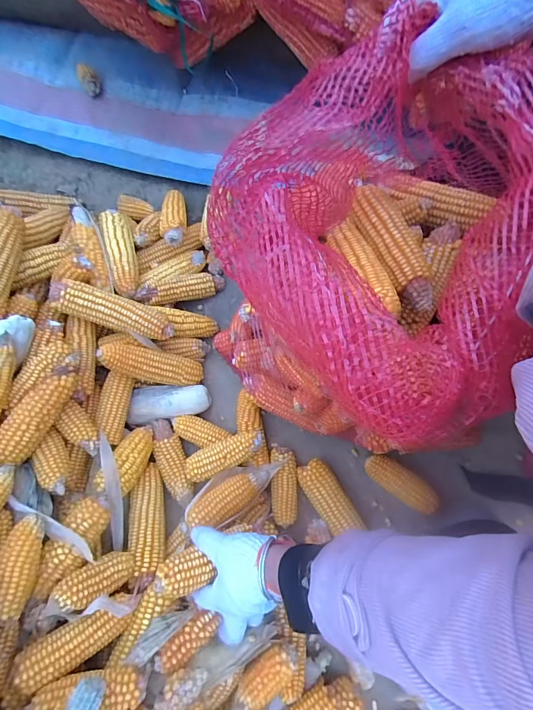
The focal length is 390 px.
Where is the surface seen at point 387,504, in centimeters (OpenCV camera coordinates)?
(18.5, 22.9, 58.9)

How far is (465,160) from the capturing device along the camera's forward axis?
1.360ft

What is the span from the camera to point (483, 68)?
312 mm

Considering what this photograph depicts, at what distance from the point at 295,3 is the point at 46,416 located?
0.652m

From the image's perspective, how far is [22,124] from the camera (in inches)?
26.71

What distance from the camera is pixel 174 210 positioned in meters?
0.651

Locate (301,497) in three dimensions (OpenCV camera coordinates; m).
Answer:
(0.053, 0.217, 0.589)

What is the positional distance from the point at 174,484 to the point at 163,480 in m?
0.021

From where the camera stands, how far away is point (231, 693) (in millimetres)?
452

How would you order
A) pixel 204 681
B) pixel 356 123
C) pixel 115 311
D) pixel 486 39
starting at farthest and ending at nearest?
pixel 115 311
pixel 204 681
pixel 356 123
pixel 486 39

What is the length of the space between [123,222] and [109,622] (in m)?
0.567

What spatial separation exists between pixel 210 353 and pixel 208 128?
0.452 m

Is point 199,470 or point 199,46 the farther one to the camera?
point 199,46

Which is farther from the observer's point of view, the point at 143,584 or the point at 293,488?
the point at 293,488

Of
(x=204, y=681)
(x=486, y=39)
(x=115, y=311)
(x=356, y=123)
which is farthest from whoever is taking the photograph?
(x=115, y=311)

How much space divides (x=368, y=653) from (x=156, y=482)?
1.262 ft

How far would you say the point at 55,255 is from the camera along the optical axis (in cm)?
56.4

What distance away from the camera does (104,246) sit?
0.614m

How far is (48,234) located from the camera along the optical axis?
61.3 centimetres

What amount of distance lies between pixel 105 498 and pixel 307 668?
337 mm

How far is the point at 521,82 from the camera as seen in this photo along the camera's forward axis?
29.1cm

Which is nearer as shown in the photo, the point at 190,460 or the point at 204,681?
the point at 204,681

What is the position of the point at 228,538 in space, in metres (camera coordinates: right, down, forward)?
(-0.041, 0.197, 0.415)
